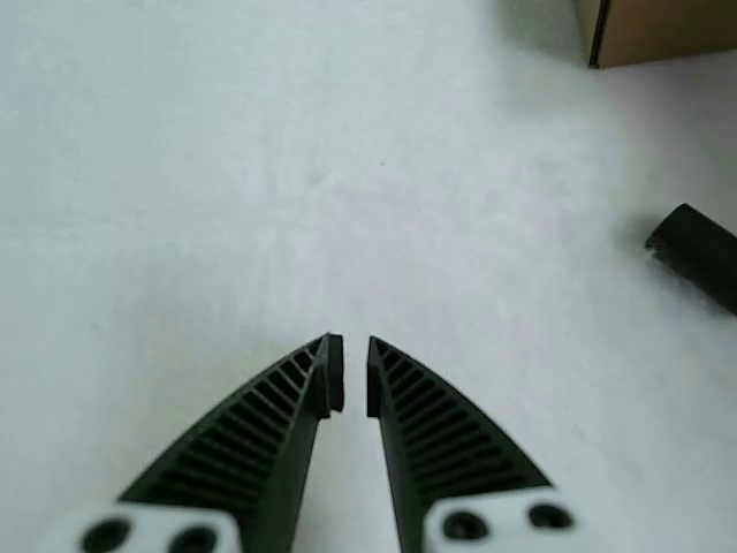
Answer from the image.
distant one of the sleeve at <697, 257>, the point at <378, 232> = The point at <378, 232>.
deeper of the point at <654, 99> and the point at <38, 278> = The point at <38, 278>.
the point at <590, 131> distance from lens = 7.7 in.
